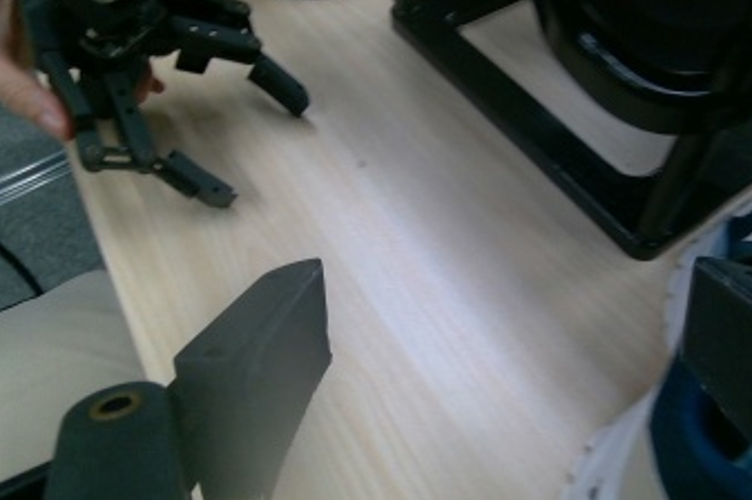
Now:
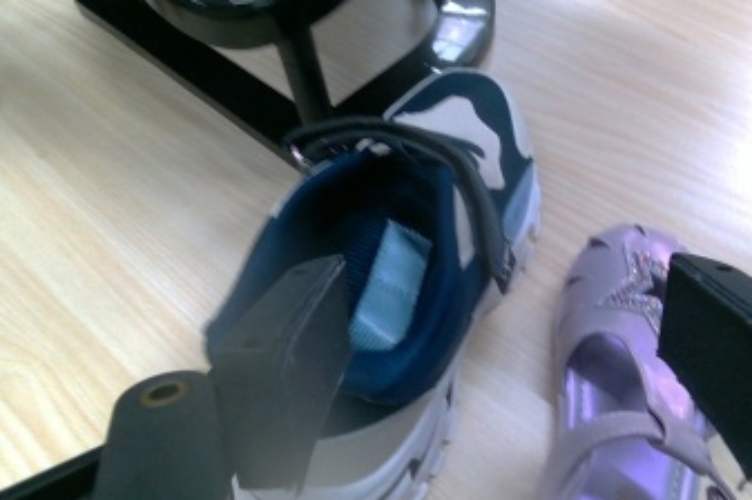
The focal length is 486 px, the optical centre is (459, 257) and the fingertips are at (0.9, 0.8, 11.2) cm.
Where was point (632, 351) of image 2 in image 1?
out of view
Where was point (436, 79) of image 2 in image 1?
out of view
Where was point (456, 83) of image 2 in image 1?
out of view
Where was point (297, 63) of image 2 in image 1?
[689, 155]
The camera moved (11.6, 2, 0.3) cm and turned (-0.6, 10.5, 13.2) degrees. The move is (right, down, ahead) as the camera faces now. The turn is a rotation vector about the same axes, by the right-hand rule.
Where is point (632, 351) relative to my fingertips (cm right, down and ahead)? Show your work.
Match in image 1: out of view, so can't triangulate
Depth ≈ 16.8 cm
Right of the camera = (x − centre x) × depth ÷ focal length = (632 − 459) × 16.8 ÷ 486 = 6.0 cm
Down from the camera = (y − centre y) × depth ÷ focal length = (351 − 257) × 16.8 ÷ 486 = 3.2 cm
Offset = (right, down, depth) − fingertips = (6.0, 3.2, 16.8) − (0.9, 0.8, 11.2) = (5.1, 2.4, 5.6) cm
Is that point where the fingertips would close? no
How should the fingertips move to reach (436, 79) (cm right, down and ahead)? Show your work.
Match in image 1: out of view, so can't triangulate
Depth ≈ 24.4 cm
Right of the camera = (x − centre x) × depth ÷ focal length = (436 − 459) × 24.4 ÷ 486 = -1.2 cm
Down from the camera = (y − centre y) × depth ÷ focal length = (79 − 257) × 24.4 ÷ 486 = -8.9 cm
Offset = (right, down, depth) − fingertips = (-1.2, -8.9, 24.4) − (0.9, 0.8, 11.2) = (-2.1, -9.7, 13.2) cm
Is that point where the fingertips would close? no
